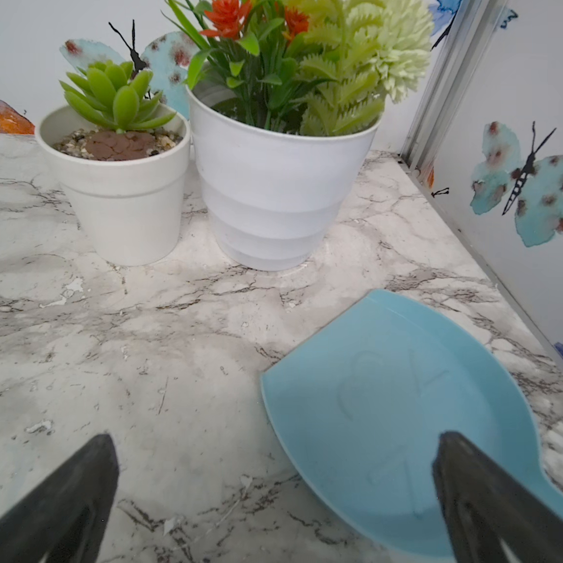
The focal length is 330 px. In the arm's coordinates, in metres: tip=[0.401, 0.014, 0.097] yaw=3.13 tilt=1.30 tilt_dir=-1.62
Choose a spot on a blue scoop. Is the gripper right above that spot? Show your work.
Blue scoop: pixel (391, 377)
Spot straight below the gripper: (243, 529)
Error right in the picture ≈ 0.090 m
Error up in the picture ≈ 0.077 m
Picture right, in the arm's axes = (cos(yaw), sin(yaw)) = (cos(3.13), sin(3.13)) = (-1.000, 0.012)
Picture up, in the arm's axes = (-sin(yaw), cos(yaw)) = (-0.012, -1.000)
Move = error right × picture right + error up × picture up = 0.090 × (-1.000, 0.012) + 0.077 × (-0.012, -1.000) = (-0.091, -0.076) m
Goal = tip + move = (0.401, 0.014) + (-0.091, -0.076) = (0.310, -0.062) m
Distance to move = √((-0.091)² + (-0.076)²) = 0.119 m
Lined up (within 0.02 m)? 0.119 ≥ 0.02, so no
